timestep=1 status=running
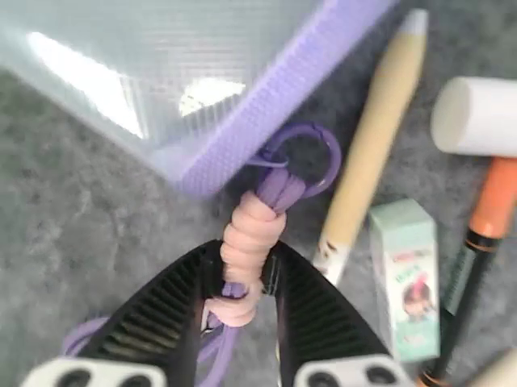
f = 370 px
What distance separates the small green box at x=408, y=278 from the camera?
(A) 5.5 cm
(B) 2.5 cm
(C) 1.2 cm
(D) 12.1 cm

(D) 12.1 cm

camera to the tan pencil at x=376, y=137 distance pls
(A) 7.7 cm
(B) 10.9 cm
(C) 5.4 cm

(B) 10.9 cm

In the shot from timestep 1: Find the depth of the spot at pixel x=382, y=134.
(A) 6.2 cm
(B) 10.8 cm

(B) 10.8 cm

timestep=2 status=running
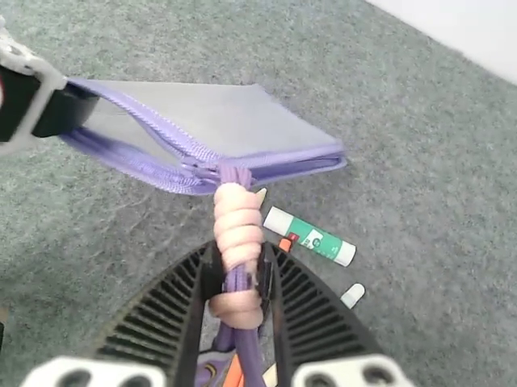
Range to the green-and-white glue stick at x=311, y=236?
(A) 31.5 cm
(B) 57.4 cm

(A) 31.5 cm

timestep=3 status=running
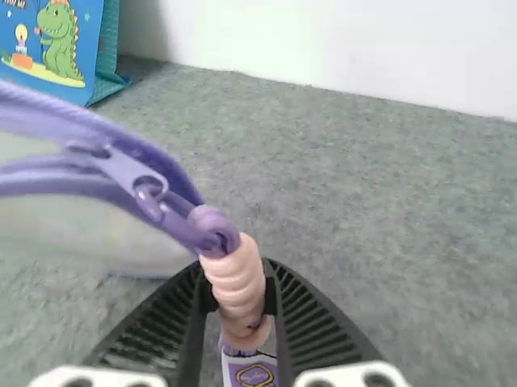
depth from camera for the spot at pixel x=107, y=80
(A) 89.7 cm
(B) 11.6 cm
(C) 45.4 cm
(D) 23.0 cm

(C) 45.4 cm

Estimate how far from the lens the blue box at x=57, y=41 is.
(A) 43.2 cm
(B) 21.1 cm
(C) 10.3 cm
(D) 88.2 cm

(A) 43.2 cm

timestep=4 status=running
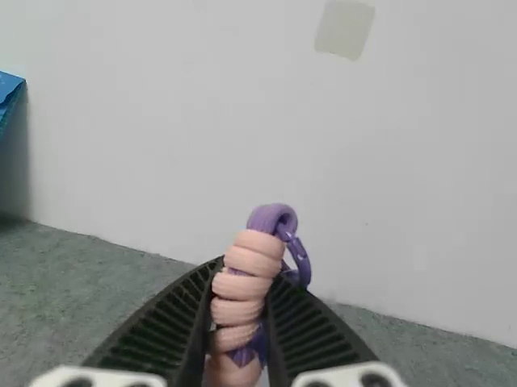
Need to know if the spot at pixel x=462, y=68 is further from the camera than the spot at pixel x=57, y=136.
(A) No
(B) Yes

(A) No

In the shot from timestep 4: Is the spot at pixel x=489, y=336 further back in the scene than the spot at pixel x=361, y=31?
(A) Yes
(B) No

(A) Yes

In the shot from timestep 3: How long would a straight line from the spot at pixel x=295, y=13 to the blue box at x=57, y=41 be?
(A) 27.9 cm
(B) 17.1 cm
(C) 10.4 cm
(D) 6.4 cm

(A) 27.9 cm

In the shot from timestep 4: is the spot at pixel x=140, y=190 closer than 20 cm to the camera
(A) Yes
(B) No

(B) No

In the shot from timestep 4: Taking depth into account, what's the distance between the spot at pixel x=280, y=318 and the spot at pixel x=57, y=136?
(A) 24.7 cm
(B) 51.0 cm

(B) 51.0 cm

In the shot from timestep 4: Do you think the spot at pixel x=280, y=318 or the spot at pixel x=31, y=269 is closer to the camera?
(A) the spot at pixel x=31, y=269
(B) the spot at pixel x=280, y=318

(B) the spot at pixel x=280, y=318

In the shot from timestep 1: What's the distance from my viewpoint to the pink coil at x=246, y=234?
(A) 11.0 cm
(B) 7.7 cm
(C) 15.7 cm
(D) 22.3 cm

(A) 11.0 cm

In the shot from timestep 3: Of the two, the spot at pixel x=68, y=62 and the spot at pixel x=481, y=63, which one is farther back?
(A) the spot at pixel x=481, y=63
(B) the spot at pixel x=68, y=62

(B) the spot at pixel x=68, y=62

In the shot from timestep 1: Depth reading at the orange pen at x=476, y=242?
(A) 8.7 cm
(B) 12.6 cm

(B) 12.6 cm

